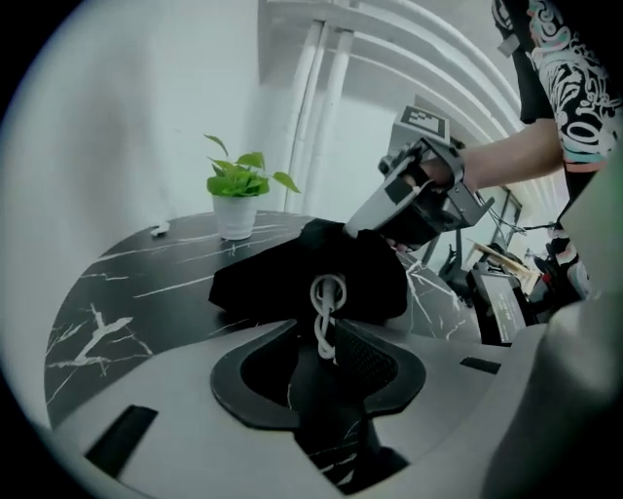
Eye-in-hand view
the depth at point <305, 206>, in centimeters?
83.1 centimeters.
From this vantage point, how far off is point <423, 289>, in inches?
9.8 inches.
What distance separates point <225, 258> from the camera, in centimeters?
24.0 centimeters.
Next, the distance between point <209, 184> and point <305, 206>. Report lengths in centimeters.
61.6 centimeters.
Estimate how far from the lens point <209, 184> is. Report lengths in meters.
0.247 meters.
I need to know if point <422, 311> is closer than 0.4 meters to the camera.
Yes.
